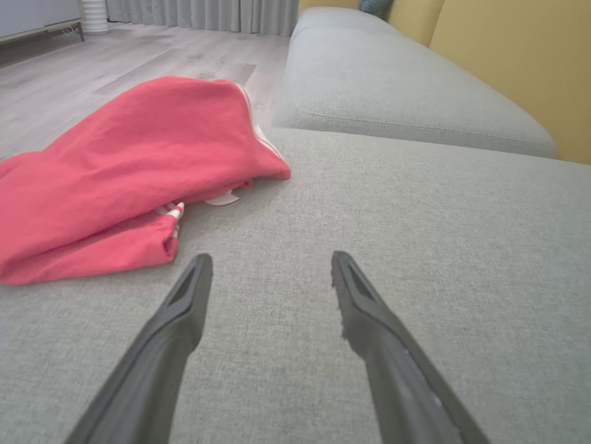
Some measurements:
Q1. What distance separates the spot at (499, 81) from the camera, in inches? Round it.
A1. The camera is 35 inches from the spot at (499, 81).

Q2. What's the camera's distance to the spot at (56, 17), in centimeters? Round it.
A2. That's 207 centimeters.

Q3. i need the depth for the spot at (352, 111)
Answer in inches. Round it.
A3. 23 inches or so.

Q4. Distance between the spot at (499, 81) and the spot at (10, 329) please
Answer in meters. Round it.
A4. Best guess: 1.13 meters.

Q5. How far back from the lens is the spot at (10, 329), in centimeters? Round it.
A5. About 15 centimeters.

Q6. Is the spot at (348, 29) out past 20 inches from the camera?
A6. yes

